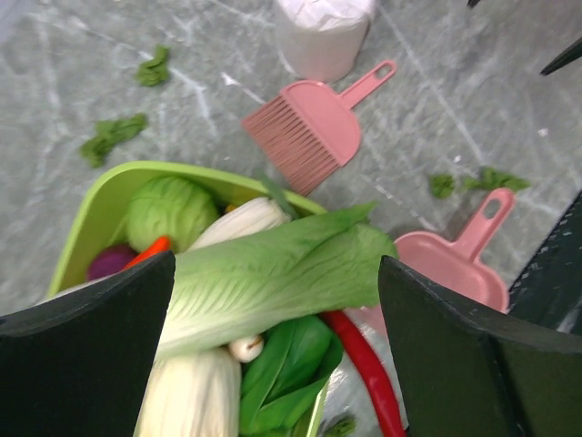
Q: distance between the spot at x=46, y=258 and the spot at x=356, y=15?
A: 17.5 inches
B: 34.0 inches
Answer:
A
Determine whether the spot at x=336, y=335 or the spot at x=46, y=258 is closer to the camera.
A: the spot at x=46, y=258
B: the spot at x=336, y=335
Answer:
B
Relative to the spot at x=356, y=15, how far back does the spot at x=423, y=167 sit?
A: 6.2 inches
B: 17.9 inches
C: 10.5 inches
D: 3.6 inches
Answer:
D
